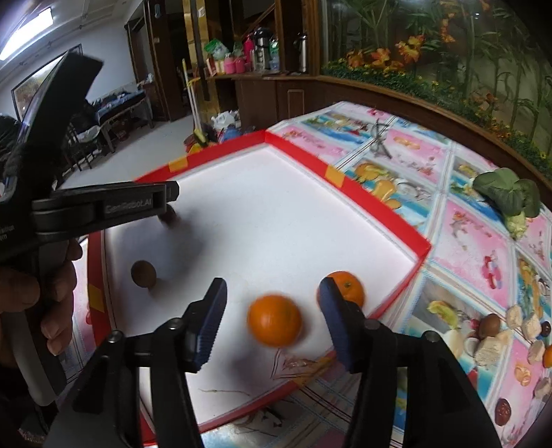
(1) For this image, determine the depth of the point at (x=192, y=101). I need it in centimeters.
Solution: about 157.8 centimeters
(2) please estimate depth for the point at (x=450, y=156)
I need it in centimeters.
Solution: about 28.2 centimeters
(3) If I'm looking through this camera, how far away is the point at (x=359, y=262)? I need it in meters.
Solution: about 0.166 meters
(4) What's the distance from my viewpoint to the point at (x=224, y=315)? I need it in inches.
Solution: about 5.4 inches
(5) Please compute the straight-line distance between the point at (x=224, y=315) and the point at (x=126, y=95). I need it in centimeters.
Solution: about 400.2 centimeters
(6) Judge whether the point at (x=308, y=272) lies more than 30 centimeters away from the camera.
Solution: nope
